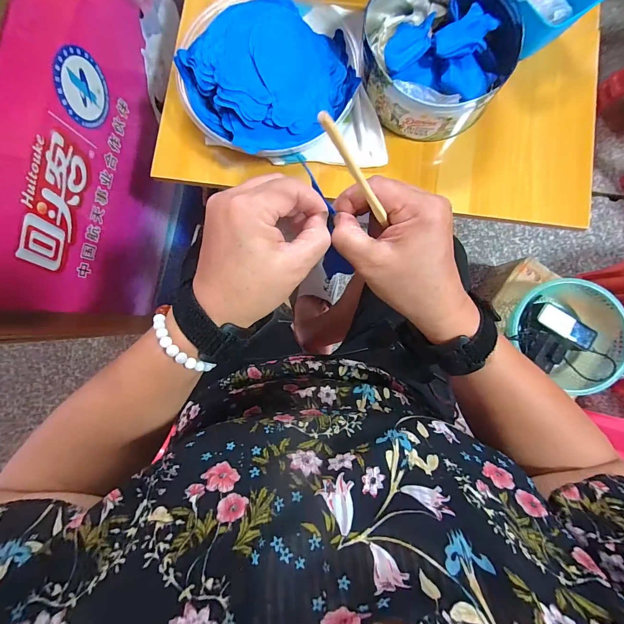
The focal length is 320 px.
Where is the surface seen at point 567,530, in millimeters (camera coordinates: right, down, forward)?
(160, 136, 207)

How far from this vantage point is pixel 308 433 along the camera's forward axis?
0.235 metres

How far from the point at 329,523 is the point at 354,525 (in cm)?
1.5

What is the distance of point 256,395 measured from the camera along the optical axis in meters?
0.336

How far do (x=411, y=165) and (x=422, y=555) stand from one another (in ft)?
1.377

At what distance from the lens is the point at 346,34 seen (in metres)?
0.399

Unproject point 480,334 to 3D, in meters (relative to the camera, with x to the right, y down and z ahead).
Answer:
(0.127, 0.015, 0.240)

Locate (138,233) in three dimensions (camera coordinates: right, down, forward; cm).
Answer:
(-30.6, -14.1, 56.3)

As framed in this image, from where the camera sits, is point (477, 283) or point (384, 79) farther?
point (477, 283)

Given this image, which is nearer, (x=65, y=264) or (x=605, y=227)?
(x=65, y=264)

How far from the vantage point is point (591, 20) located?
40.7 cm

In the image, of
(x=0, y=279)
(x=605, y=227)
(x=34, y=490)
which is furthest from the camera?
(x=605, y=227)

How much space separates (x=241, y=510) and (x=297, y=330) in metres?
0.582

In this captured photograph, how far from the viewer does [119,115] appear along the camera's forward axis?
1.546ft

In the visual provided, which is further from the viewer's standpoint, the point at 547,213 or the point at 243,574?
the point at 547,213

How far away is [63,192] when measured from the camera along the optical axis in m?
0.411

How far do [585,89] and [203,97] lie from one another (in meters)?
0.518

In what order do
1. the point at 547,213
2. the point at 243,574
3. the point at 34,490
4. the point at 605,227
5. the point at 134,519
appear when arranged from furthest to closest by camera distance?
the point at 605,227, the point at 547,213, the point at 34,490, the point at 134,519, the point at 243,574

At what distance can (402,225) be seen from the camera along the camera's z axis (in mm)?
216

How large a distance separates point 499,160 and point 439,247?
0.309 meters

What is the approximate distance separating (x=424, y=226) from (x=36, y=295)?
46.1cm

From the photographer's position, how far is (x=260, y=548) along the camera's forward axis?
0.171 m

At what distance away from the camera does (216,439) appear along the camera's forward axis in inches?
8.81
